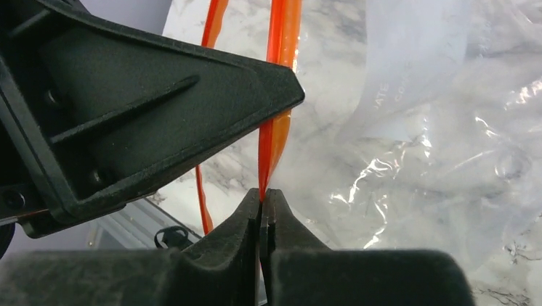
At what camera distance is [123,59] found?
107mm

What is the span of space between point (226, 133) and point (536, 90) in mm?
266

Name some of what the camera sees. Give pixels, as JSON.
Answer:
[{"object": "strip", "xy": [283, 46]}]

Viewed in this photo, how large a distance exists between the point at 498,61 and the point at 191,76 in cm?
26.9

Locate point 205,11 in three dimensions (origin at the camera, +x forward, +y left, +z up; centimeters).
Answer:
(45.0, 9.2, 20.2)

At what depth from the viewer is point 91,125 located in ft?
0.324

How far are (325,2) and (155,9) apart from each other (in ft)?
1.015

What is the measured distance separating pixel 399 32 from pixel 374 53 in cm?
3.0

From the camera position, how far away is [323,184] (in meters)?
0.334

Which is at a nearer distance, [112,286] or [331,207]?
[112,286]

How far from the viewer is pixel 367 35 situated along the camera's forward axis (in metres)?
0.319

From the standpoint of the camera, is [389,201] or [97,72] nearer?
[97,72]

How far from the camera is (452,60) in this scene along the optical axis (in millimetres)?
275

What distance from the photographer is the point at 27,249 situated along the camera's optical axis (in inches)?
19.47

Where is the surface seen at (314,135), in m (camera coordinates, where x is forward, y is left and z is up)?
(0.344, -0.047, 0.019)

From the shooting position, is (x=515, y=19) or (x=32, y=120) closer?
(x=32, y=120)

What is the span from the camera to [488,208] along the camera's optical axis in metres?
0.252

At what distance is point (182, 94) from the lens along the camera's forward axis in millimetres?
107
